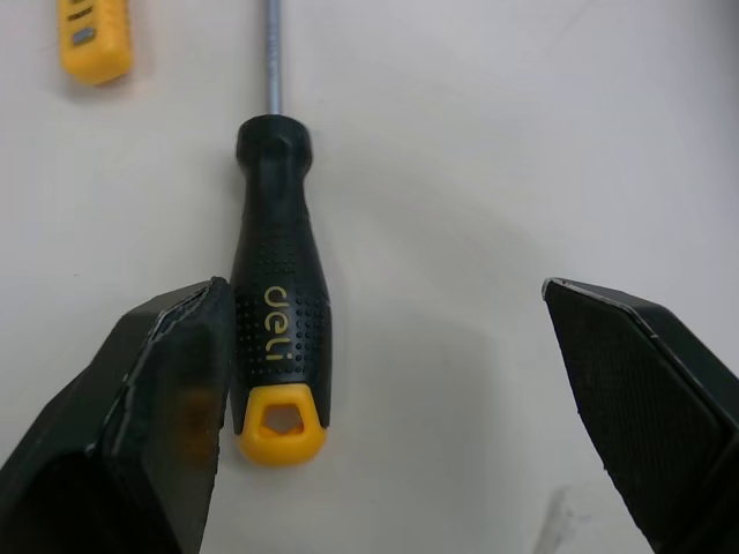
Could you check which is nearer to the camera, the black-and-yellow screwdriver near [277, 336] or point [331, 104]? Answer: the black-and-yellow screwdriver near [277, 336]
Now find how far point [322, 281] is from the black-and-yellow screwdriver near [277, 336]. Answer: 1.9 cm
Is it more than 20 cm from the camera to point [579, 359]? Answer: no
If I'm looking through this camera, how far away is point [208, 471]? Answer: 7.6 cm
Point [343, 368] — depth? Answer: 11.7 cm
